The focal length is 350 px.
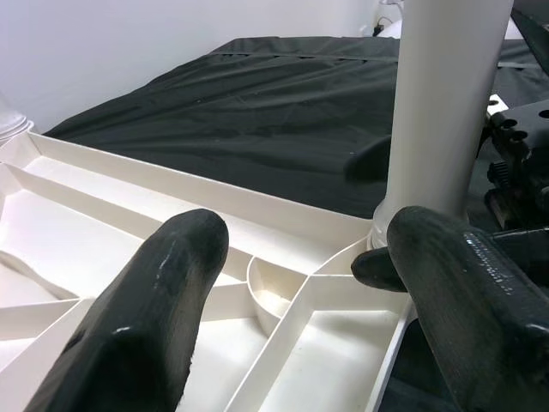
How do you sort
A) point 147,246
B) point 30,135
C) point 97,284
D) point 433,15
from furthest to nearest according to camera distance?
point 30,135, point 97,284, point 433,15, point 147,246

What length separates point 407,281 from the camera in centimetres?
9.1

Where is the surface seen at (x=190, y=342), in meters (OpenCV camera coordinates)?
(-0.019, 0.029, 0.072)

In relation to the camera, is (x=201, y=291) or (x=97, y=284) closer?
(x=201, y=291)

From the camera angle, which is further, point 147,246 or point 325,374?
point 325,374

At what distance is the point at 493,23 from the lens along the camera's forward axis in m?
0.109

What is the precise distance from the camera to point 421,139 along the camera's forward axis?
0.453 ft

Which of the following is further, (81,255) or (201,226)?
(81,255)

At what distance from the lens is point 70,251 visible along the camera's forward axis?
0.802ft

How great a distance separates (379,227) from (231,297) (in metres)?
0.085

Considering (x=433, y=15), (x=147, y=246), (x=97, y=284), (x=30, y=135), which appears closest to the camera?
(x=147, y=246)

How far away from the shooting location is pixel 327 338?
164 mm

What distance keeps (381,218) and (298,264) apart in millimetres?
57

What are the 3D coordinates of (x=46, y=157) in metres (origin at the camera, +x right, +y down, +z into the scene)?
(-0.250, -0.048, 0.372)

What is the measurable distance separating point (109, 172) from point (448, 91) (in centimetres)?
29.4

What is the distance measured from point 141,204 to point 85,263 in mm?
61

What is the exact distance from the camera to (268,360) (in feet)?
0.485

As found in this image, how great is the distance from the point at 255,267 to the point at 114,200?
155 mm

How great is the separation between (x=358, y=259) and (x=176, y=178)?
0.168 meters

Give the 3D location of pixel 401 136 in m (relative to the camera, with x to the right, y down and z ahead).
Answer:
(0.051, -0.028, 0.146)

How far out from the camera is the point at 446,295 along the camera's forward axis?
71 millimetres

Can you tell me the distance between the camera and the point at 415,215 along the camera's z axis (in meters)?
0.089

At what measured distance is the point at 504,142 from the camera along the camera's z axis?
0.143m
